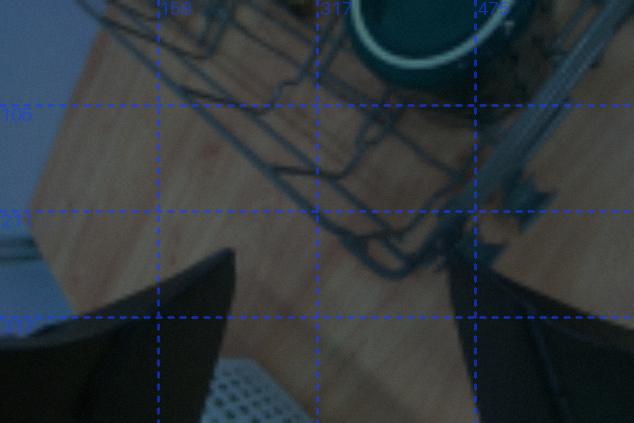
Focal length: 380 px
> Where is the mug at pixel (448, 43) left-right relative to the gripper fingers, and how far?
1.6 inches to the right
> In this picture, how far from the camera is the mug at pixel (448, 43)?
5.8 inches
